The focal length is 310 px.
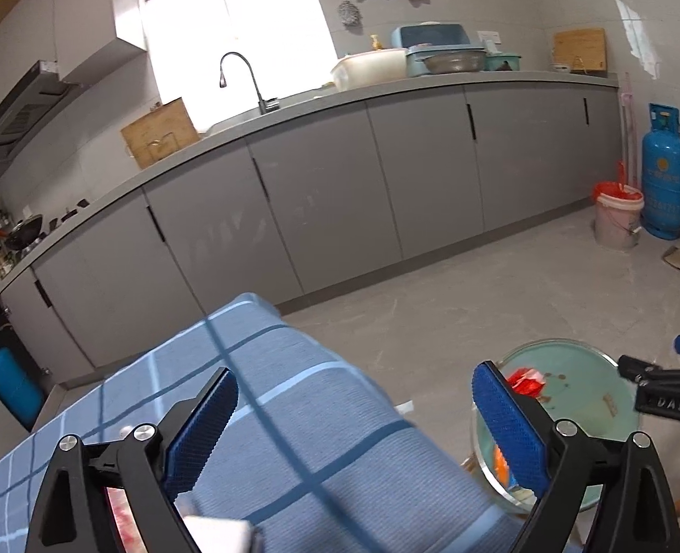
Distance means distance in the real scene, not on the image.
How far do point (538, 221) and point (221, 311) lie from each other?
1.48m

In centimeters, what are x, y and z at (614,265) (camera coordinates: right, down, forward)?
(113.3, -5.6, 89.8)

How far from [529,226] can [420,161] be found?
2.271ft

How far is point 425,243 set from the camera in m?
1.24

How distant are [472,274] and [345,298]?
0.53 m

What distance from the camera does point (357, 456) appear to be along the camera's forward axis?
19.7 centimetres

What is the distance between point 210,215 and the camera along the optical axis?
102.1 centimetres

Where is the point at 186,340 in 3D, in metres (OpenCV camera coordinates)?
(-0.219, 0.089, 0.395)

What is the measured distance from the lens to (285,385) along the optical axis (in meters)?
0.28

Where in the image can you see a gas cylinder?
(666, 175)

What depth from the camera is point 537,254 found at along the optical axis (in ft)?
3.73

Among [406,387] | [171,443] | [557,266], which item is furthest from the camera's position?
[557,266]

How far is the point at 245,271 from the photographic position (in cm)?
114.6

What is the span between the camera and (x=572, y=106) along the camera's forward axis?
3.362ft

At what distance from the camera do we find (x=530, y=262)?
1107 millimetres

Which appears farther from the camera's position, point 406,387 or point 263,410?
point 406,387

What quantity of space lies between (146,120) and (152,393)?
53.06 inches

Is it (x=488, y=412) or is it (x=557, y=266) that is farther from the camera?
(x=557, y=266)
